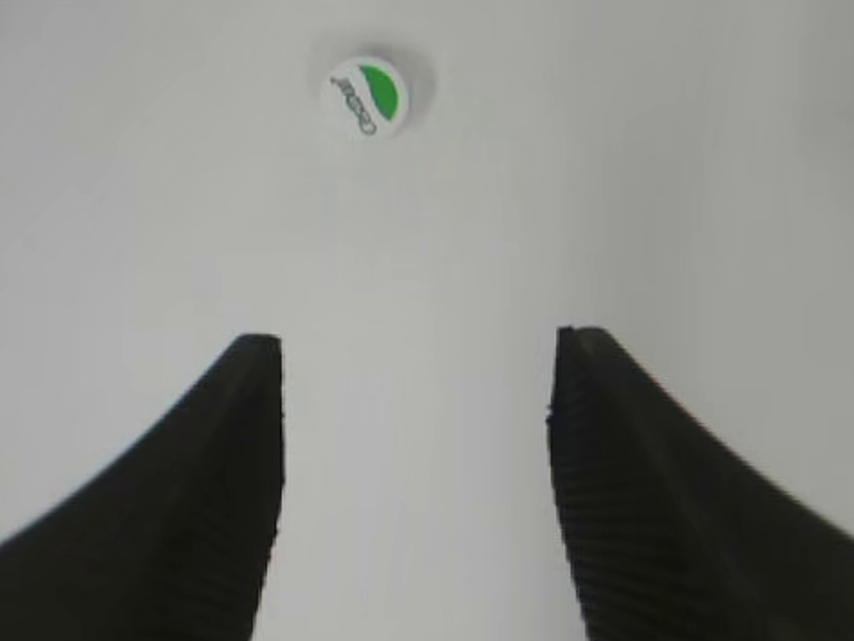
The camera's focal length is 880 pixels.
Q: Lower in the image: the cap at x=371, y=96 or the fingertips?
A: The fingertips
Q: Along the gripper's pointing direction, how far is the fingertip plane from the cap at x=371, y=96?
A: 176mm
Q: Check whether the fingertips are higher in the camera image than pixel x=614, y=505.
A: Yes
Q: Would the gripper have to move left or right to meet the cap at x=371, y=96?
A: Left
